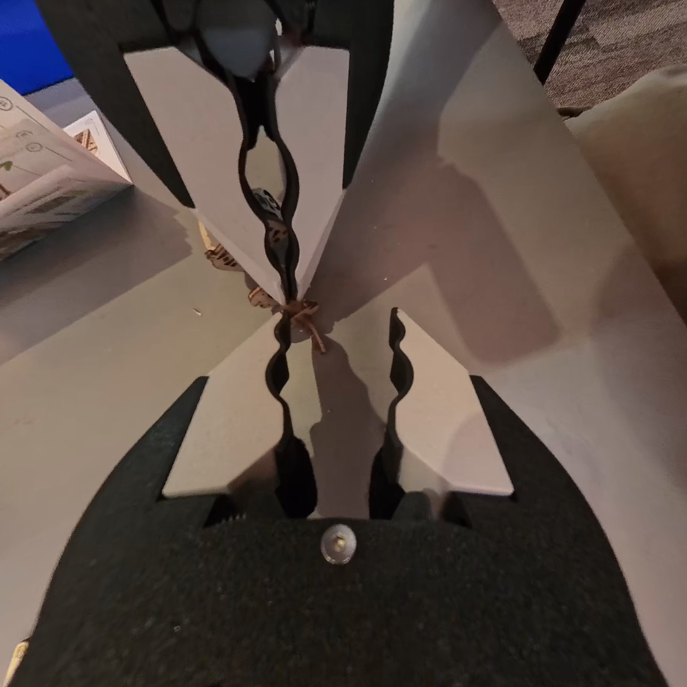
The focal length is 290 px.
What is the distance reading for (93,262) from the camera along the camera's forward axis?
0.685ft

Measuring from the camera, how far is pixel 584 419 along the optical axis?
5.88 inches

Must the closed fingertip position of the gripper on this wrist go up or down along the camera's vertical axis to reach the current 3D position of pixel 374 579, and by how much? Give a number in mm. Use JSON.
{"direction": "down", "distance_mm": 52}

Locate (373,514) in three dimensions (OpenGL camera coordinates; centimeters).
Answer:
(1.5, -8.9, -15.0)

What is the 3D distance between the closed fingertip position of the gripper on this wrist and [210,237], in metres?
0.093

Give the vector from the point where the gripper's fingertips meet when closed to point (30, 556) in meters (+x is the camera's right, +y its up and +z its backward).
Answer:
(-0.179, -0.137, -0.013)

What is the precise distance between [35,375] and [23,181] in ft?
0.392

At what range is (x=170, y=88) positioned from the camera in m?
0.083

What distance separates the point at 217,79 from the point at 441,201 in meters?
0.145

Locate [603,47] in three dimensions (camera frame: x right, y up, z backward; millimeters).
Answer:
(865, 987, -960)

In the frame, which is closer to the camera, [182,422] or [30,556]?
[182,422]

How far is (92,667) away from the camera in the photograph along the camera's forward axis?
0.123 ft

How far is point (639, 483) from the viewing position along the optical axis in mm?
140

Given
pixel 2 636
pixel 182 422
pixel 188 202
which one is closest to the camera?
pixel 182 422

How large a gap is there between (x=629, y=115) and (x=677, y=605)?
330 millimetres

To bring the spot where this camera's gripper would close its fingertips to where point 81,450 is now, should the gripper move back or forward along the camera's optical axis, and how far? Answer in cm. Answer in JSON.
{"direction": "forward", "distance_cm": 2.4}

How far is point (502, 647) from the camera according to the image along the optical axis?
3.9 centimetres

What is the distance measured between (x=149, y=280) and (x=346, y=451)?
0.176 meters

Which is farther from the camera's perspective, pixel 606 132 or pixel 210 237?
pixel 606 132

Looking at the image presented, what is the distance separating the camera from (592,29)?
97.9 cm

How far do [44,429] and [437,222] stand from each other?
0.283 metres

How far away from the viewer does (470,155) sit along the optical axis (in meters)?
0.193

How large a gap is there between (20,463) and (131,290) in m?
0.125

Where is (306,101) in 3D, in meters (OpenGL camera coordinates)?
(-0.012, 0.079, -0.094)

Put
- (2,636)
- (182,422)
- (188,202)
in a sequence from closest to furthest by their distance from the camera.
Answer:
(182,422) < (188,202) < (2,636)

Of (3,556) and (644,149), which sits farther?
(644,149)

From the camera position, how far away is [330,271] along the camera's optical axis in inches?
7.32
